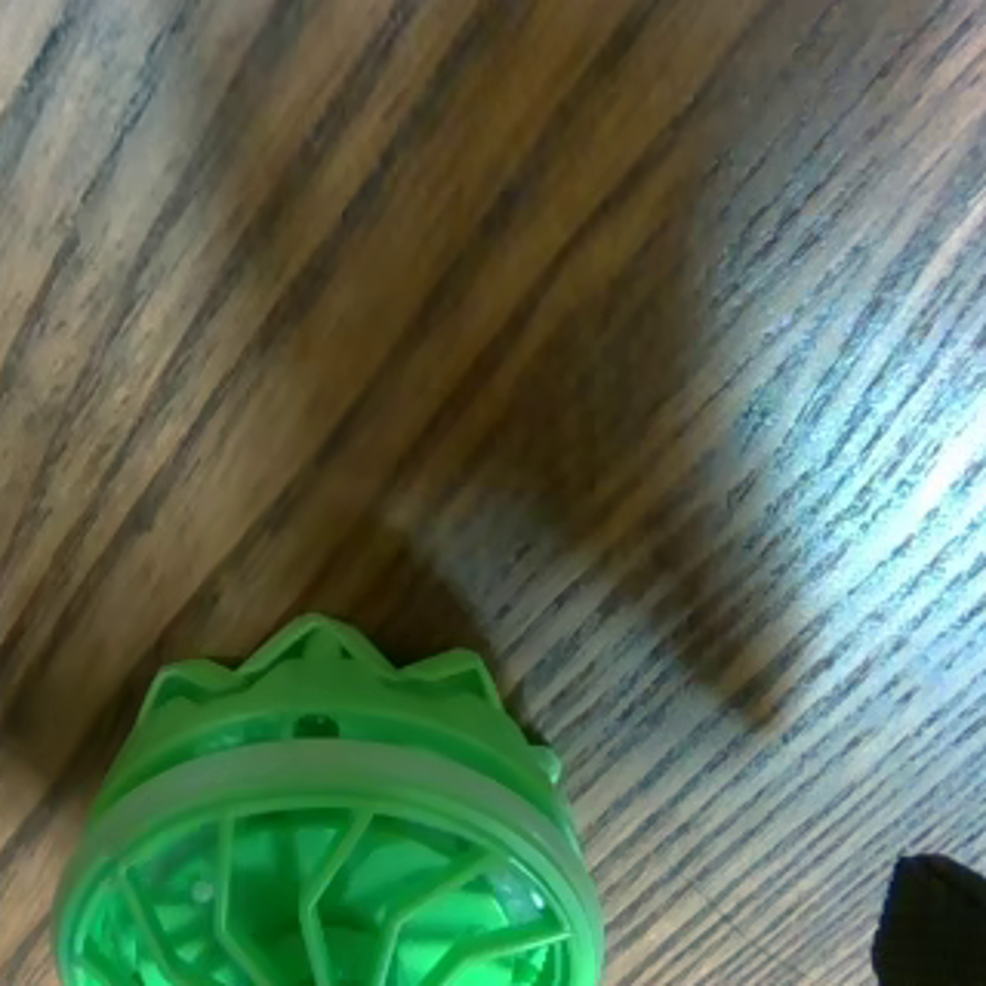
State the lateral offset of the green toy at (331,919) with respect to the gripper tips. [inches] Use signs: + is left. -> 0.2
